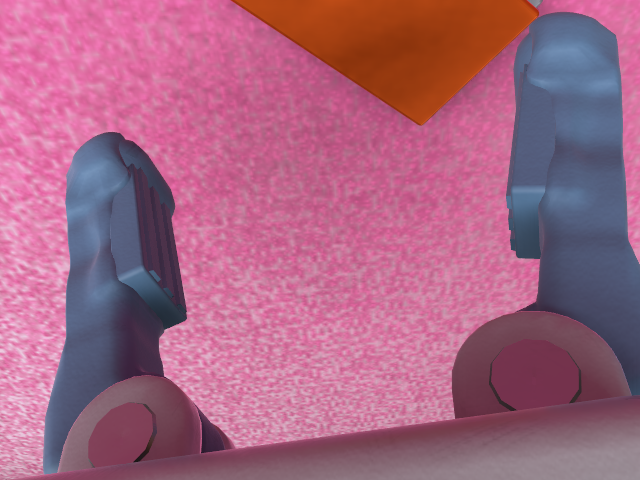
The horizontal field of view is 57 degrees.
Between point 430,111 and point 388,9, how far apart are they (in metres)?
0.039

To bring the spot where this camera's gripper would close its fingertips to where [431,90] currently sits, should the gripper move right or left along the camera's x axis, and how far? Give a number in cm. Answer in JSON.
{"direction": "right", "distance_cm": 3.4}

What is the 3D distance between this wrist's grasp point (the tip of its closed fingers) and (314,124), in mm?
93

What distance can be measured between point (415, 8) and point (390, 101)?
3.2cm

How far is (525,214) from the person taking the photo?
0.086m

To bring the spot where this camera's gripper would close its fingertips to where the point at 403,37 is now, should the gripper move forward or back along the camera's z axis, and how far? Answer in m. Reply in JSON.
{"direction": "forward", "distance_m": 0.055}

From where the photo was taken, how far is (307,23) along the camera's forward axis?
0.172 metres

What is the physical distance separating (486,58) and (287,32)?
0.200 ft

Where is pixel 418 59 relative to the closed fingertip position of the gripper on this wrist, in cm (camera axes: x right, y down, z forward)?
(2.9, -3.1, 6.1)

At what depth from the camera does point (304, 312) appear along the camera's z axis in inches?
11.68

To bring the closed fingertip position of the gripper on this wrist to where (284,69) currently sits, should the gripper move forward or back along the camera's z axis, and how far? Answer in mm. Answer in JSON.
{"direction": "forward", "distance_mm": 75}

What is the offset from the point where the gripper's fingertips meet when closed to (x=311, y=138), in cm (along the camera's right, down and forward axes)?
(-0.4, -1.3, 9.6)

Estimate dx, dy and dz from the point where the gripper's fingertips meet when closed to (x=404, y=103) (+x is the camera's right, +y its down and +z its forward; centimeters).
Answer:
(2.6, -2.0, 7.2)

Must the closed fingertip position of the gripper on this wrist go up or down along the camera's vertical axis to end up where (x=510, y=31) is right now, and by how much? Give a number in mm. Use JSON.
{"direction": "up", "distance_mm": 37}

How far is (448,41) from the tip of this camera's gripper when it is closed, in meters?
0.076

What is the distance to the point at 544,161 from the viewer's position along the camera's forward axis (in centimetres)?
8.5

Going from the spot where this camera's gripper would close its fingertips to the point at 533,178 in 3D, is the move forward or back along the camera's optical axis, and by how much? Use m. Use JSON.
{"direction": "back", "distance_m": 0.037}

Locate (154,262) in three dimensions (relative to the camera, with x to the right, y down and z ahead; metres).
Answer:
(-0.028, 0.004, 0.100)

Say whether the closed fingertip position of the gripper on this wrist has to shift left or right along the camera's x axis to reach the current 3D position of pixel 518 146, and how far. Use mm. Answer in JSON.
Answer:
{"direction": "right", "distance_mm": 28}

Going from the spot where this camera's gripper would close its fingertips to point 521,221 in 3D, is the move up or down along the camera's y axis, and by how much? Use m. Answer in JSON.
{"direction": "down", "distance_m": 0.022}
